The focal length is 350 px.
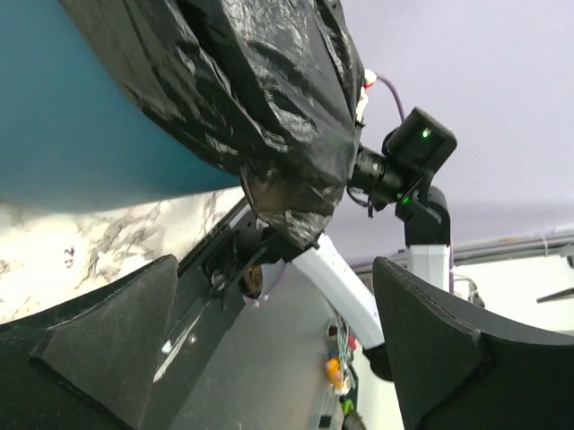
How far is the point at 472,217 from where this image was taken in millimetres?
781

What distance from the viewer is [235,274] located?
1.856ft

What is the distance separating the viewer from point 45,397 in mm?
68

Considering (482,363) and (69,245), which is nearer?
(482,363)

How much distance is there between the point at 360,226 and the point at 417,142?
45.4cm

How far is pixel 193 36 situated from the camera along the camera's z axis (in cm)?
13.9

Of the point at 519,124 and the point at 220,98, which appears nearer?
the point at 220,98

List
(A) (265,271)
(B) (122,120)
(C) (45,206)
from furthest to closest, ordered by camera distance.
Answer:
(A) (265,271), (C) (45,206), (B) (122,120)

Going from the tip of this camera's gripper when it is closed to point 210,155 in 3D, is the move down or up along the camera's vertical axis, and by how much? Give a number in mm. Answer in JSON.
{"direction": "up", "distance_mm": 51}

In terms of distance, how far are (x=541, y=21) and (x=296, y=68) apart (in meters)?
0.671

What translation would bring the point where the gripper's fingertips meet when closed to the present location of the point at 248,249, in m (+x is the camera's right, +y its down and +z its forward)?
(-0.059, 0.029, 0.414)

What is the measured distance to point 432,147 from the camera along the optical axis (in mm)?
418

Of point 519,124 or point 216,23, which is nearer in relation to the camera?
point 216,23

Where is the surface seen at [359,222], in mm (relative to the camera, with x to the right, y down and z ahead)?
(168, 8, 857)

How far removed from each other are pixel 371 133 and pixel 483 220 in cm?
31.9

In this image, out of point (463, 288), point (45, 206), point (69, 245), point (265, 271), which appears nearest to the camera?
point (45, 206)

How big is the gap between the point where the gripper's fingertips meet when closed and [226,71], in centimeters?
8.6

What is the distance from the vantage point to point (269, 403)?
61.2cm

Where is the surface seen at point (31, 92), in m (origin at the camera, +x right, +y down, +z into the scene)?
(-0.130, -0.064, 0.175)

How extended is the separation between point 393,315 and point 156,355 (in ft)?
0.278

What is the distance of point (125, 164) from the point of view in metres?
0.220

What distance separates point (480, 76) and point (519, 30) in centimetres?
9.0

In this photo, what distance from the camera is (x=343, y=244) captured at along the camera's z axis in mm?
892

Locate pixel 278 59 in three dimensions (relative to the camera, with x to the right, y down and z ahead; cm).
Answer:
(-0.5, -7.3, 16.0)

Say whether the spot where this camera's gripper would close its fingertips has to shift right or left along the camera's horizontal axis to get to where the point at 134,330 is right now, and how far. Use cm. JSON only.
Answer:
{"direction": "left", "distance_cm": 4.1}

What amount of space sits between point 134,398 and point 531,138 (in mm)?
805

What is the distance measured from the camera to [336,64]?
8.19 inches
